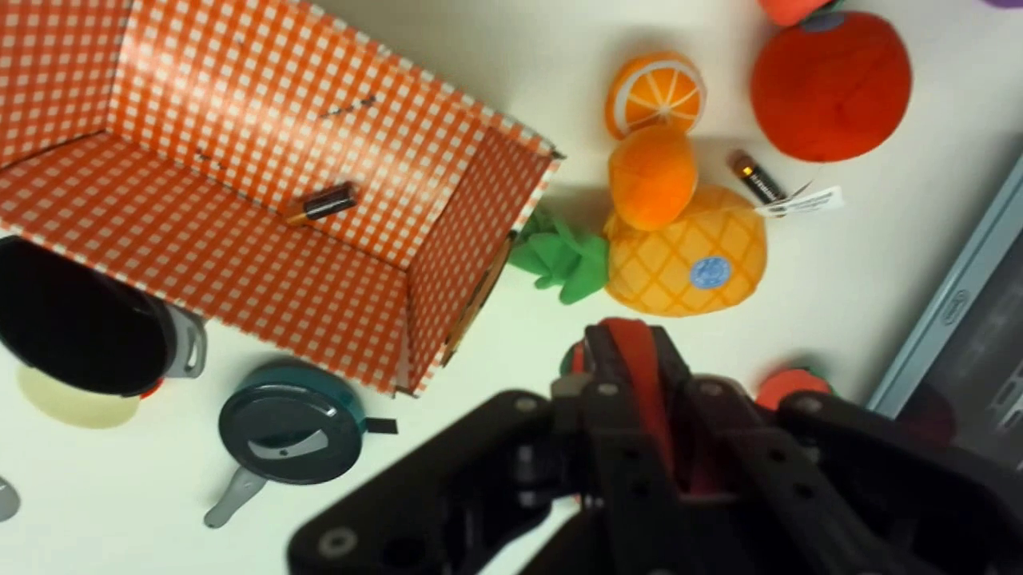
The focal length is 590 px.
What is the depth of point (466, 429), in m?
0.112
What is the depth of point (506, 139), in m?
0.348
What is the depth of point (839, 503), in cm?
8.5
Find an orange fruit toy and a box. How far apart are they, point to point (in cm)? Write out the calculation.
Orange fruit toy: at (658, 93), depth ≈ 32.5 cm
Box: at (193, 109), depth ≈ 36.5 cm
Offset in the image plane ≈ 27.9 cm
Depth offset = 36.5 - 32.5 = 4.0 cm
Distance = √(offset in the image plane² + depth offset²) = √(27.9² + 4.0²) = 28.2 cm
